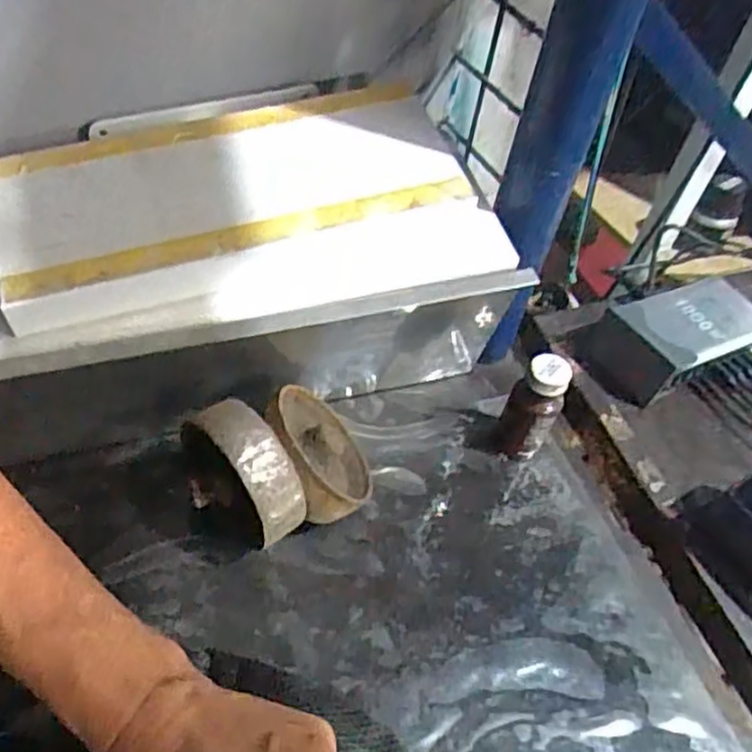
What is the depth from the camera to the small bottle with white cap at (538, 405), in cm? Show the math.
Edges: (560, 354), (508, 458)
Physical size parallel to the image plane: about 8.4 cm
Size in pixels = sqrt((560 - 508)^2 + (458 - 354)^2) = 116 px
Focal length: about 710 px
Distance from the camera = focal length * physical size / size in pixels = 710 * 8.4 / 116 = 51.4 cm
